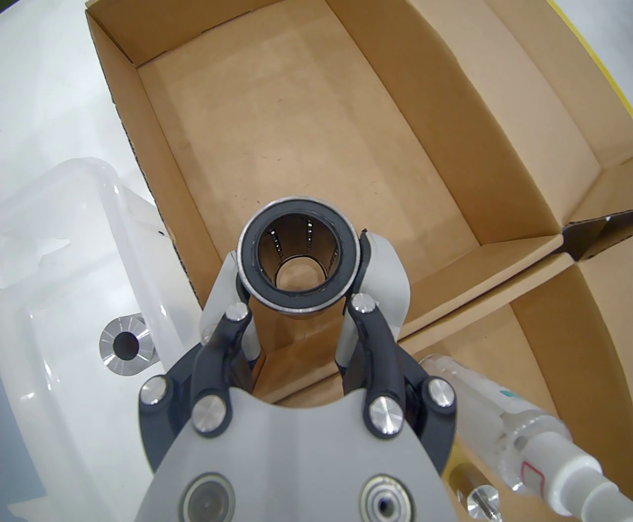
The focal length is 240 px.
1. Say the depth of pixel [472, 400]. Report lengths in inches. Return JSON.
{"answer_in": 4.8}
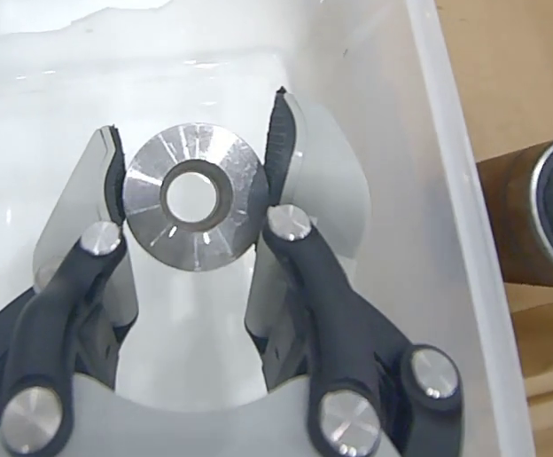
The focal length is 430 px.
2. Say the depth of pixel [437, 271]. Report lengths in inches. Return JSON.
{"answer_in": 5.0}
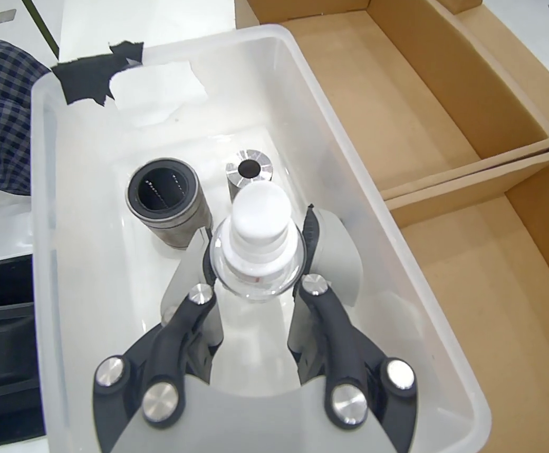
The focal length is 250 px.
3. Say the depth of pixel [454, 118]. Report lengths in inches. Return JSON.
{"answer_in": 11.7}
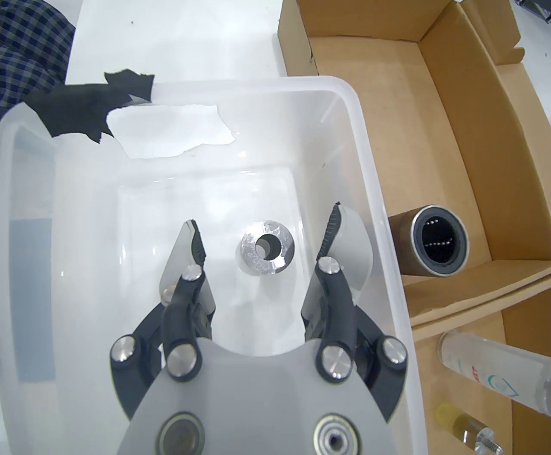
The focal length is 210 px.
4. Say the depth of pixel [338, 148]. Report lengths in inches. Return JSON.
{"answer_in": 5.1}
